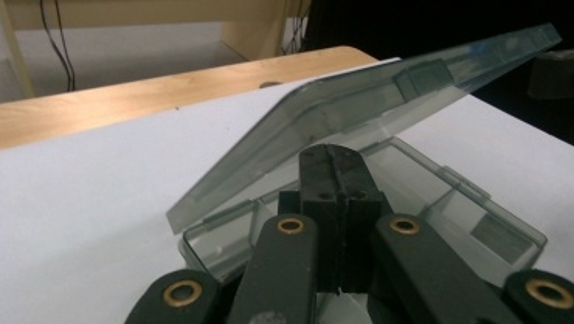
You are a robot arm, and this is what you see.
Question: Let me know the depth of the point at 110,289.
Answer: Approx. 7.2 inches

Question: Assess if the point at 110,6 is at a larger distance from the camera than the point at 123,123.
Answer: Yes

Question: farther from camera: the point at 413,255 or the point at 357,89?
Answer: The point at 357,89

